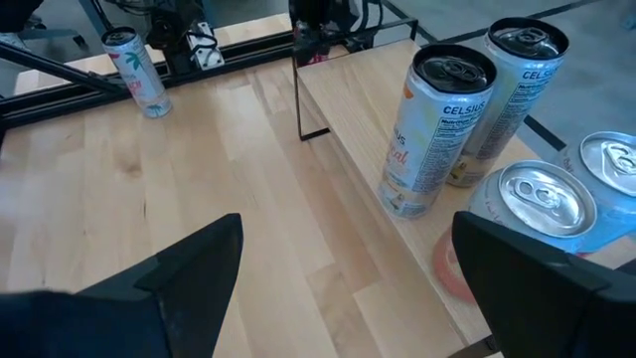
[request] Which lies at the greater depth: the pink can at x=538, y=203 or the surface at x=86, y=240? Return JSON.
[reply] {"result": "surface at x=86, y=240"}
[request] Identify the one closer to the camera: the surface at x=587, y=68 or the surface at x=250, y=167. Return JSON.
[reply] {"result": "surface at x=250, y=167"}
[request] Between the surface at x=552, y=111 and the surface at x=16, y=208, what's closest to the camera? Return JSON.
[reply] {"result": "surface at x=16, y=208"}
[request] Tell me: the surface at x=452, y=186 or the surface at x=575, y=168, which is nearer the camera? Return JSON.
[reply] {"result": "surface at x=575, y=168"}
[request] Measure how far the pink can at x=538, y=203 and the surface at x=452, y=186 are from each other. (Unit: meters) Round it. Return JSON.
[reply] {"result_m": 0.16}
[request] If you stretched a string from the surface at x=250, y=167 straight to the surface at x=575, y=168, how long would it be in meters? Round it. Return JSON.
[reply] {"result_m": 0.44}
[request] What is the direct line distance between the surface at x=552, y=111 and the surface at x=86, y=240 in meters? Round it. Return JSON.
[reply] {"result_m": 2.07}
